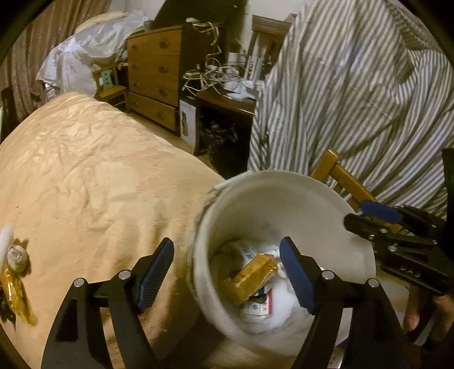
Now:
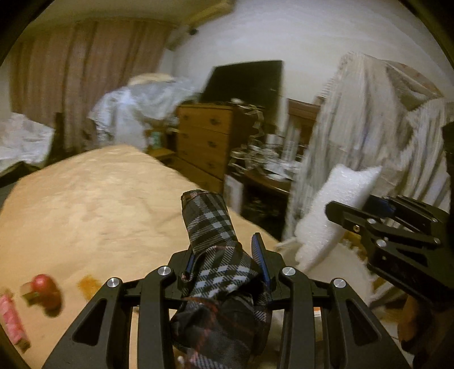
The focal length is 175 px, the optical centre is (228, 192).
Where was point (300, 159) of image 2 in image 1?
[267, 78]
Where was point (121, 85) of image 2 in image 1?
[67, 36]
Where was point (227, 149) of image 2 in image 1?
[179, 71]
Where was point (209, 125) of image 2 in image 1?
[158, 50]
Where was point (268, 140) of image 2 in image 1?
[228, 58]
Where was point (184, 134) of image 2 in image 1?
[133, 66]
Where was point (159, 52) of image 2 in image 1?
out of view
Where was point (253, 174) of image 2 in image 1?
[209, 95]
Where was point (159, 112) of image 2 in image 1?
[107, 50]
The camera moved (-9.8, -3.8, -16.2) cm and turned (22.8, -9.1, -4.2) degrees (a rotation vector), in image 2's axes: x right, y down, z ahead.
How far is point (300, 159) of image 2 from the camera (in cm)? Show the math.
Same point in image 1: (267, 78)
Lens distortion: too large to triangulate
Depth by eye ≈ 109.9 cm
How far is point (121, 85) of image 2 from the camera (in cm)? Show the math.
Same point in image 1: (67, 36)
Lens distortion: too large to triangulate
Depth by eye ≈ 178.7 cm
